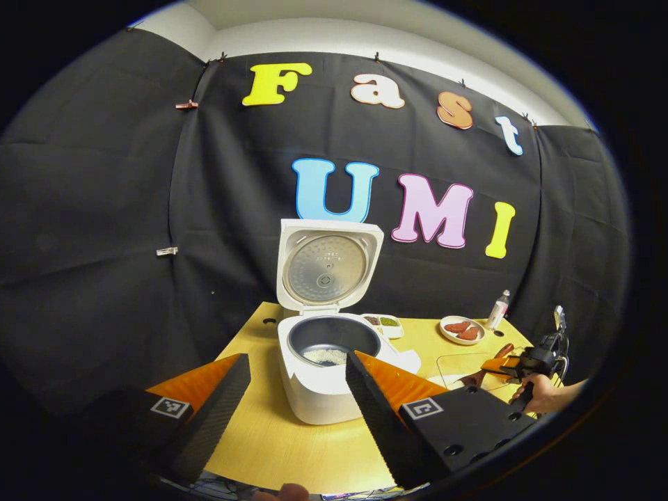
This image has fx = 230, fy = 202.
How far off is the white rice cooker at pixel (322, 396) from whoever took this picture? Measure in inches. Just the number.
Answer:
10.6
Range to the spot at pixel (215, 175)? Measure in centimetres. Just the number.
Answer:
74.1
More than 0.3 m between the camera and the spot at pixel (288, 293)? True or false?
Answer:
True
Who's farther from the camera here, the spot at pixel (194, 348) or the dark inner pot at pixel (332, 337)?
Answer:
spot at pixel (194, 348)
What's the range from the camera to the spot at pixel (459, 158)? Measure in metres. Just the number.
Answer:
0.790
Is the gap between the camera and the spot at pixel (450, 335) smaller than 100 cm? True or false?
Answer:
True
